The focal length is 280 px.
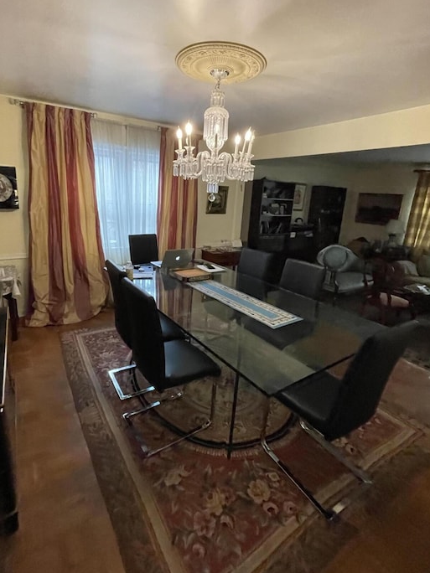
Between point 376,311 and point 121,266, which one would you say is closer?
point 121,266

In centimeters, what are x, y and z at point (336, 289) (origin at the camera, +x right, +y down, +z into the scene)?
(179, 2, 425)

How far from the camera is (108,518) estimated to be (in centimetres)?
139

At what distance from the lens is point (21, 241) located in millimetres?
2990

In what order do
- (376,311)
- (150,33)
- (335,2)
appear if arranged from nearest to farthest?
1. (335,2)
2. (150,33)
3. (376,311)

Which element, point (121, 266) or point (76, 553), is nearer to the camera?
point (76, 553)

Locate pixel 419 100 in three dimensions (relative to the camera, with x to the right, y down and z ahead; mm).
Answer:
(1590, -1460, 2170)

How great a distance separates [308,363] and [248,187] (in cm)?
364

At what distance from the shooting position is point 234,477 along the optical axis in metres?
1.64

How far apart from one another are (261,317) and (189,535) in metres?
1.22

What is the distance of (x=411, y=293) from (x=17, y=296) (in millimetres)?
4614

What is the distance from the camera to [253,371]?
1.52 metres

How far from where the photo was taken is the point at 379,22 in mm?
1245

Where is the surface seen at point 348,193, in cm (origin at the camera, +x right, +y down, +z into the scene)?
(281, -200, 596)

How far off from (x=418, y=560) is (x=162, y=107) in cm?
362

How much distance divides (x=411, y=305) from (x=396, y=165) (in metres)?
2.92

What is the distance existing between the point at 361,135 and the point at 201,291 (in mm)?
2178

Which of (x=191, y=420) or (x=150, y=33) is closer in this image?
(x=150, y=33)

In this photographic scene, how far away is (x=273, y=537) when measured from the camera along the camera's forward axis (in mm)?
1388

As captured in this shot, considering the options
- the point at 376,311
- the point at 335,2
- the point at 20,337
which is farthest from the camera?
the point at 376,311

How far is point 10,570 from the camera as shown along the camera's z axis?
1170 mm

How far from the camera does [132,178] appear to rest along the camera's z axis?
11.2ft

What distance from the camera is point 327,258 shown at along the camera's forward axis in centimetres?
433
